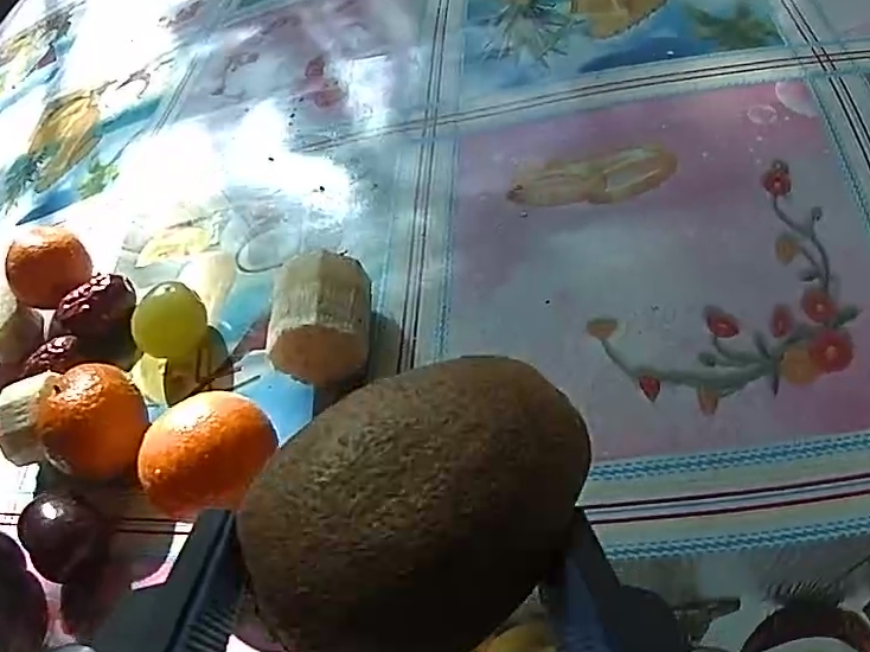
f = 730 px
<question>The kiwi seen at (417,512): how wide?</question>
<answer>Around 2.3 inches.</answer>
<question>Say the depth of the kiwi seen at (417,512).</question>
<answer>Around 3.8 inches.</answer>
